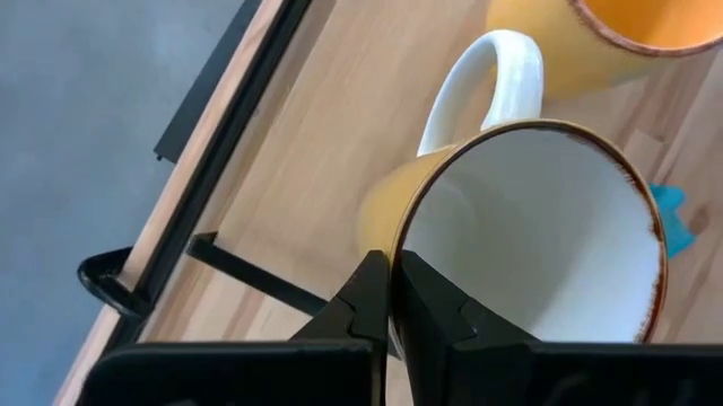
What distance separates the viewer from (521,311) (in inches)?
5.45

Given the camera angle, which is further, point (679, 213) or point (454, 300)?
point (679, 213)

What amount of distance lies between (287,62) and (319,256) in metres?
0.227

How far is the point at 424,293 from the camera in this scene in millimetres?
77

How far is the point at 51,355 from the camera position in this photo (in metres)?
1.162

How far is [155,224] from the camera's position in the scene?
363 millimetres

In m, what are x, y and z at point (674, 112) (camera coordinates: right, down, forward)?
(0.338, -0.102, 0.393)

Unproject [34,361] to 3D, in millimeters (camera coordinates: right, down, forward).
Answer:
(-1058, 501, 1162)

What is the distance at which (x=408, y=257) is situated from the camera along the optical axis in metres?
0.099

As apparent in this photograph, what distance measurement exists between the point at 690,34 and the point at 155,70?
1363mm

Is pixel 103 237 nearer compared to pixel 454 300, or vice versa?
pixel 454 300

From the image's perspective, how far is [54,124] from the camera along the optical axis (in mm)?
1163

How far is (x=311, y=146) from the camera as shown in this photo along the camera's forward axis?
0.232m

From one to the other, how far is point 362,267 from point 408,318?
0.017 metres

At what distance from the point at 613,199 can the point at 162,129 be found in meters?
1.312

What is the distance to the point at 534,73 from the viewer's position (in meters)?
0.109

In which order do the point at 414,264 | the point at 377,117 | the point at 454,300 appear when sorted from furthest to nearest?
the point at 377,117, the point at 414,264, the point at 454,300

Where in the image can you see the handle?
(480,78)
